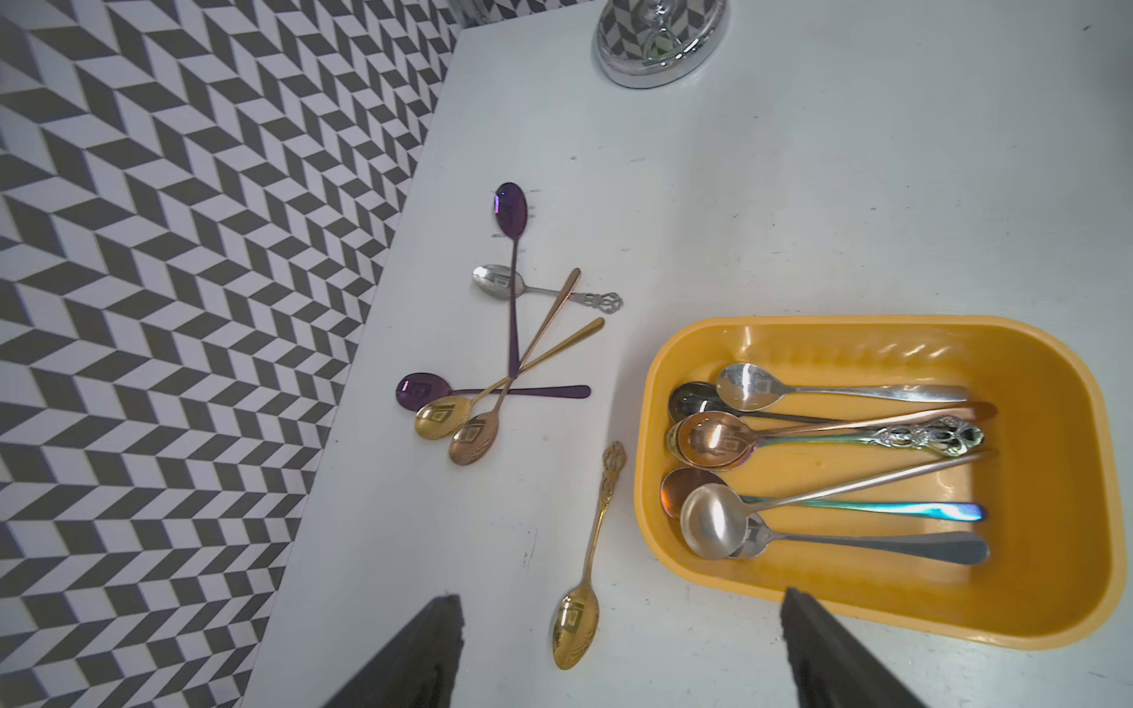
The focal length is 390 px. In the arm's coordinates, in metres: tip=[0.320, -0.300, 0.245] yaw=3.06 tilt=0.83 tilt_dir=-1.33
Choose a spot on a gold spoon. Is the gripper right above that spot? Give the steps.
Gold spoon: at (576, 615)
Where the gripper would land: (688, 537)
Offset right in the image ≈ -0.091 m
Offset up in the image ≈ -0.056 m
Image right, in the arm's axes = (cos(yaw), sin(yaw)) = (cos(3.06), sin(3.06)) = (-0.997, 0.082)
Image up, in the arm's axes = (-sin(yaw), cos(yaw)) = (-0.082, -0.997)
Move = offset right * image right + offset up * image up = -0.091 * (-0.997, 0.082) + (-0.056) * (-0.082, -0.997) = (0.095, 0.048) m
Target = tip + move = (0.320, -0.300) + (0.095, 0.048) = (0.415, -0.252) m
Distance to move = sqrt(0.095^2 + 0.048^2) = 0.106 m
Lined up (within 0.02 m)? 0.106 >= 0.02, so no
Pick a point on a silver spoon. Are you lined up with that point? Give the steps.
Silver spoon: at (749, 389)
Where the gripper would land: (688, 537)
Offset right in the image ≈ 0.051 m
Offset up in the image ≈ 0.097 m
Image right, in the arm's axes = (cos(yaw), sin(yaw)) = (cos(3.06), sin(3.06)) = (-0.997, 0.082)
Image up, in the arm's axes = (-sin(yaw), cos(yaw)) = (-0.082, -0.997)
Move = offset right * image right + offset up * image up = 0.051 * (-0.997, 0.082) + 0.097 * (-0.082, -0.997) = (-0.059, -0.093) m
Target = tip + move = (0.320, -0.300) + (-0.059, -0.093) = (0.261, -0.393) m
Distance to move = sqrt((-0.059)^2 + (-0.093)^2) = 0.110 m
Lined up (within 0.02 m)? 0.110 >= 0.02, so no
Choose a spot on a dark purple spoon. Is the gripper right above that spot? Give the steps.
Dark purple spoon: at (422, 387)
Where the gripper would land: (688, 537)
Offset right in the image ≈ -0.259 m
Offset up in the image ≈ 0.130 m
Image right, in the arm's axes = (cos(yaw), sin(yaw)) = (cos(3.06), sin(3.06)) = (-0.997, 0.082)
Image up, in the arm's axes = (-sin(yaw), cos(yaw)) = (-0.082, -0.997)
Move = offset right * image right + offset up * image up = -0.259 * (-0.997, 0.082) + 0.130 * (-0.082, -0.997) = (0.248, -0.151) m
Target = tip + move = (0.320, -0.300) + (0.248, -0.151) = (0.568, -0.451) m
Distance to move = sqrt(0.248^2 + (-0.151)^2) = 0.290 m
Lined up (within 0.02 m)? 0.290 >= 0.02, so no
